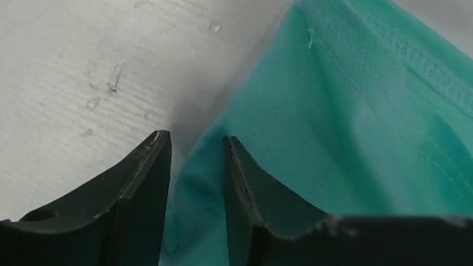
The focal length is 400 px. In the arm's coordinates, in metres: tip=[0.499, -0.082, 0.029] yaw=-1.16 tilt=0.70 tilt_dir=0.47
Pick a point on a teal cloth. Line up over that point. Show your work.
Teal cloth: pixel (371, 113)
Spot straight below the gripper: (197, 136)
Offset right in the image ≈ 0.065 m
Offset up in the image ≈ 0.013 m
Image right, in the arm's axes = (cos(yaw), sin(yaw)) = (cos(-1.16), sin(-1.16)) = (0.399, -0.917)
Image up, in the arm's axes = (-sin(yaw), cos(yaw)) = (0.917, 0.399)
Move = offset right × image right + offset up × image up = 0.065 × (0.399, -0.917) + 0.013 × (0.917, 0.399) = (0.038, -0.054) m
Target = tip + move = (0.499, -0.082) + (0.038, -0.054) = (0.537, -0.136) m
Length of the move = √(0.038² + (-0.054)²) = 0.066 m
Lined up before moving (within 0.02 m)? 0.066 ≥ 0.02, so no
